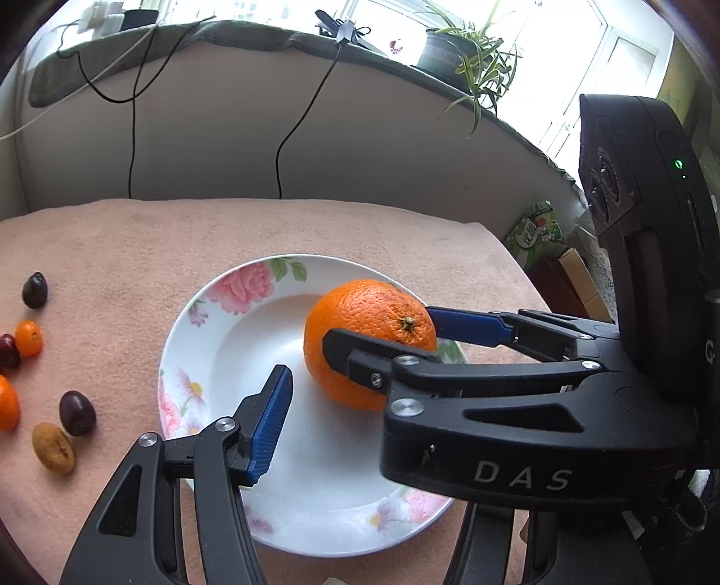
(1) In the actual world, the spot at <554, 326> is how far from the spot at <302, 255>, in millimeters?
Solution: Looks like 162 mm.
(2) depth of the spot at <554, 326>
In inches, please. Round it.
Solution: The spot at <554, 326> sits about 4 in away.
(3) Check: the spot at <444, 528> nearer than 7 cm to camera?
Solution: Nope.
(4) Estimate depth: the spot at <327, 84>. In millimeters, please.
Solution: Roughly 296 mm.
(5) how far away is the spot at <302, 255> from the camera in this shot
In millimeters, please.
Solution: It's roughly 187 mm from the lens.
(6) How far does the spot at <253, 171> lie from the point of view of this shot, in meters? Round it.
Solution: Around 0.36 m.
